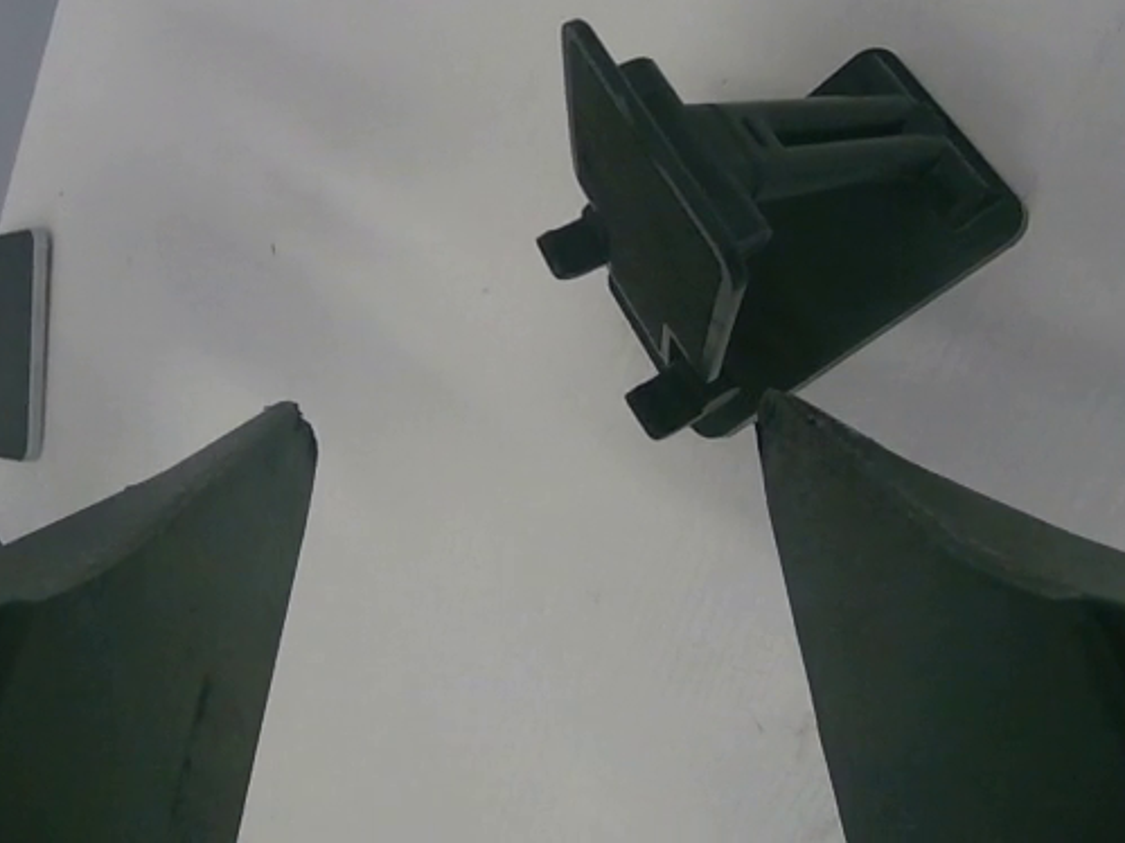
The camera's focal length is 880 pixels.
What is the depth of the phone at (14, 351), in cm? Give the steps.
True size ≈ 14.5 cm
Opposite edges: (11, 458), (19, 231)
Apparent size = √((19 − 11)² + (458 − 231)²) = 227 px
Distance = focal length × true size / apparent size = 880 × 14.5 / 227 = 56.2 cm
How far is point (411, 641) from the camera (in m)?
0.35
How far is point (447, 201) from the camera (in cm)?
35.8
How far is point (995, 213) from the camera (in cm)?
23.4
